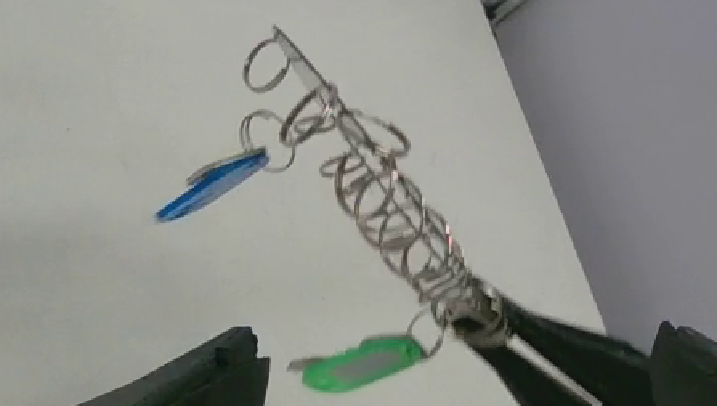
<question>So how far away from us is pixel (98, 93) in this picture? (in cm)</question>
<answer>Roughly 53.6 cm.</answer>
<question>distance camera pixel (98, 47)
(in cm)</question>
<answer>Roughly 55.3 cm.</answer>
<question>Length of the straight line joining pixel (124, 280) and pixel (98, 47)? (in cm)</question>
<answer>Roughly 18.0 cm.</answer>
